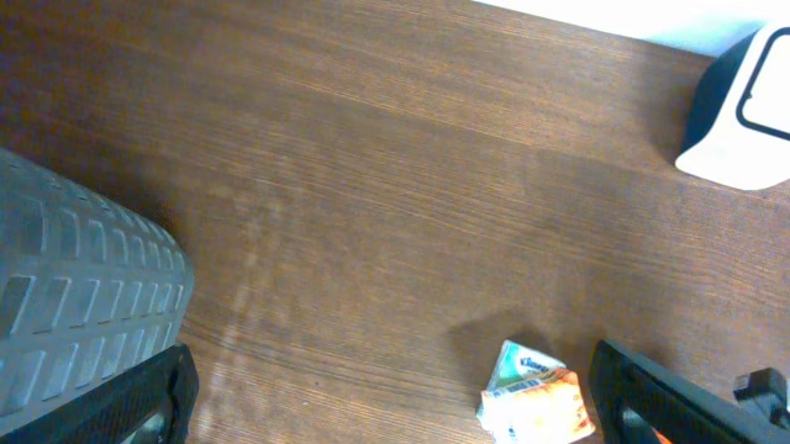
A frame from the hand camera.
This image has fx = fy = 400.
Input: tell me up or down in the wrist image to point at the yellow snack bag at <536, 408>
Output: down
Input: Measure how far the grey ribbed basket at <96, 275> is from the gripper's fingertips. (in centimetres) Leave out the unit.
Output: 21.0
Input: Still short of the yellow snack bag at <536, 408> after the jaws advance 9 cm straight ahead?
Output: Yes.
Input: Give the horizontal offset in the image from the fingertips to the yellow snack bag at <536, 408>. (in centimetres) Leave out the unit. Use signs: + is right.
Output: 10.8
